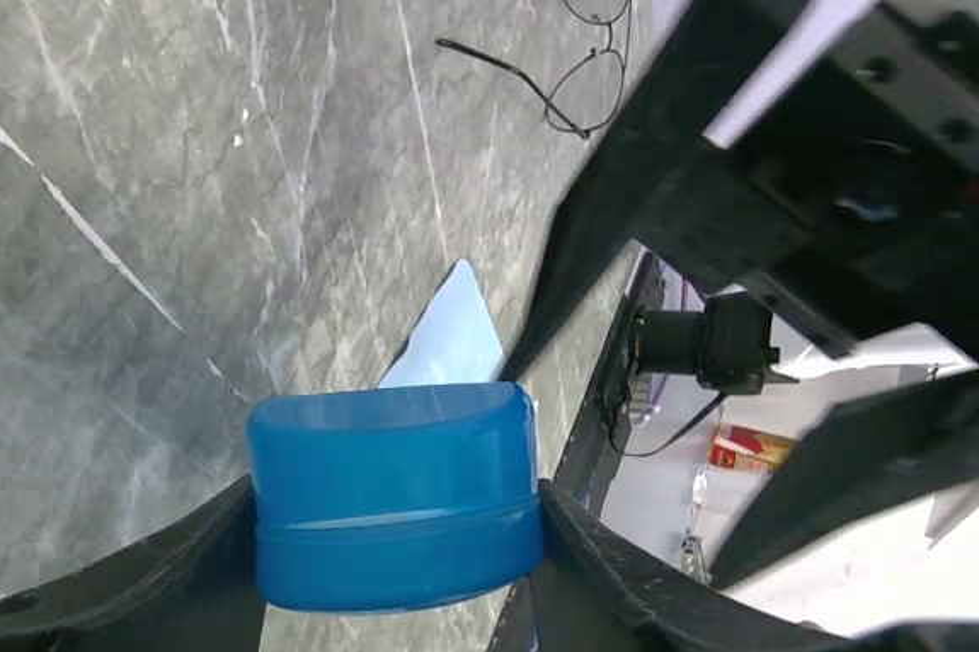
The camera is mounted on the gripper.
The span of the blue case at (392, 451) from edge to edge is 1.9in.
In this image, the depth of the blue case at (392, 451) is roughly 4.0in.
